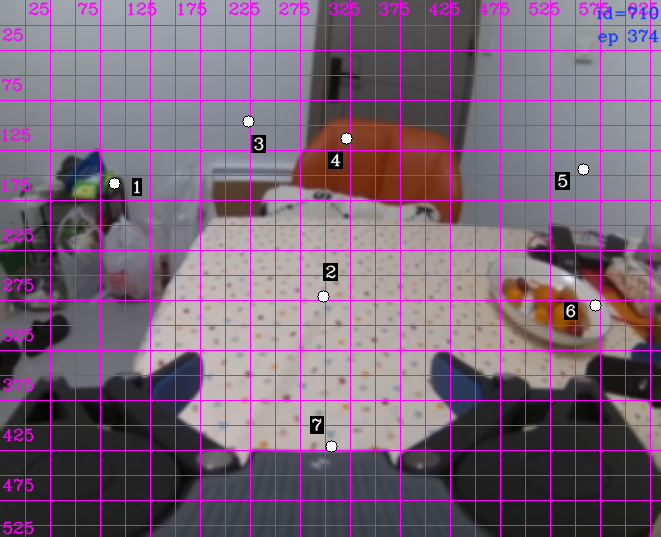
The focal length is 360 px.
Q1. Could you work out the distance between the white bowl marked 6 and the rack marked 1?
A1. ~204.7 cm

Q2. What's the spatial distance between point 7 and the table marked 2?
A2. ~21.9 cm

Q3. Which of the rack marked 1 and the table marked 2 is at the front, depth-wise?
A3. the table

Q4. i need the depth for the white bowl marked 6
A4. ~43.2 cm

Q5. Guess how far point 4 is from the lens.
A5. ~100.0 cm

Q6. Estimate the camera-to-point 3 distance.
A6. ~168.0 cm

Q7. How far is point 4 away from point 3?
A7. ~90.6 cm

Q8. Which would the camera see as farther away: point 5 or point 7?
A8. point 5

